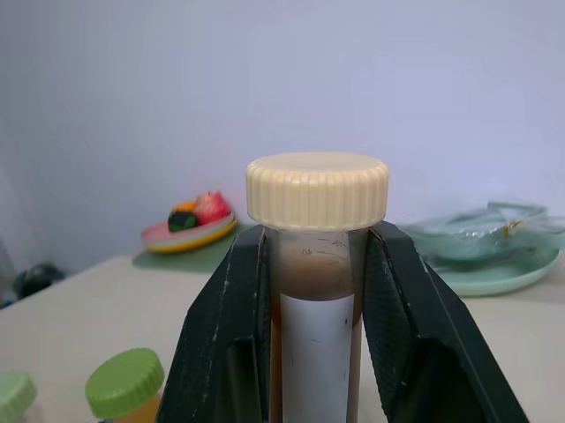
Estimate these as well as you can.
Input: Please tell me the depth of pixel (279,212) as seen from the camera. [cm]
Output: about 7.4 cm
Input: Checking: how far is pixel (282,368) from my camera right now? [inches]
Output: about 3.4 in
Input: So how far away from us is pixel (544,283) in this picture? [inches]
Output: about 13.8 in
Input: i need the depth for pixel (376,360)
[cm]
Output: about 7.7 cm
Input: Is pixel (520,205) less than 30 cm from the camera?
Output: no
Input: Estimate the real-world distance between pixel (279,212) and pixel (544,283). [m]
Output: about 0.394 m
